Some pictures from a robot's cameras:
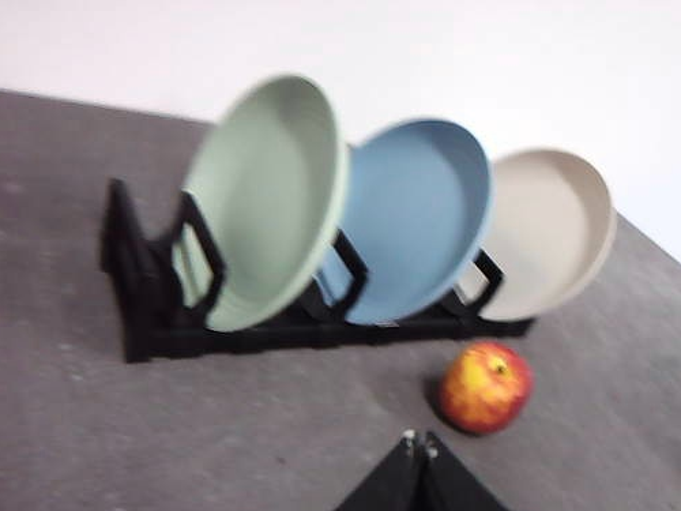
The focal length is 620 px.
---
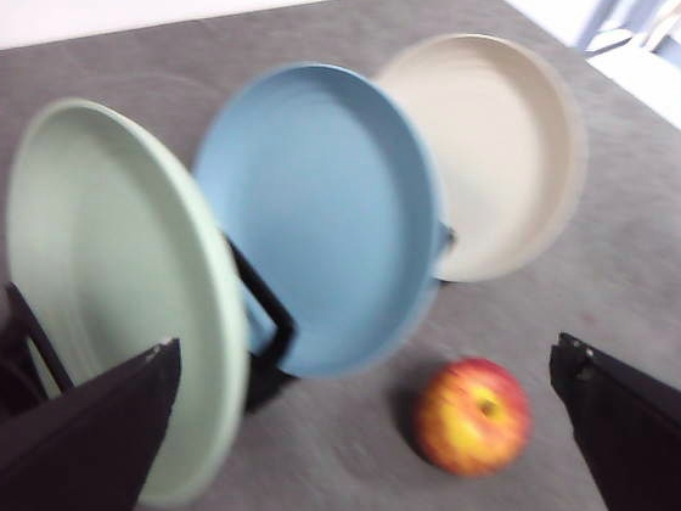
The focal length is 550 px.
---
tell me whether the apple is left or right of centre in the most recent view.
right
